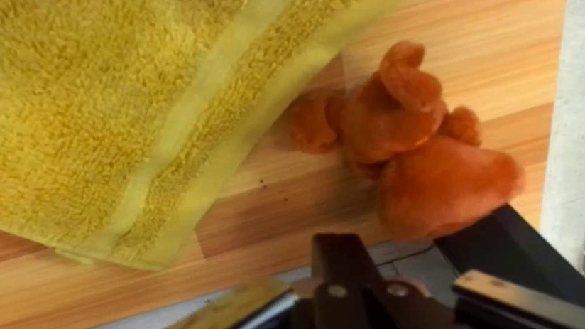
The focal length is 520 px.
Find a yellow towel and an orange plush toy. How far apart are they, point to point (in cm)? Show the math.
Yellow towel: pixel (64, 87), depth ≈ 16.5 cm
Orange plush toy: pixel (408, 141), depth ≈ 17.5 cm
Gap across the image ≈ 11.3 cm
Depth gap = 17.5 − 16.5 = 1.0 cm
Straight-line distance = √(gap across the image² + depth gap²) = √(11.3² + 1.0²) = 11.3 cm
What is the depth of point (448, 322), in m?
0.107
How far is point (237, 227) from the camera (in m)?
0.227
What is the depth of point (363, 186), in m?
0.227
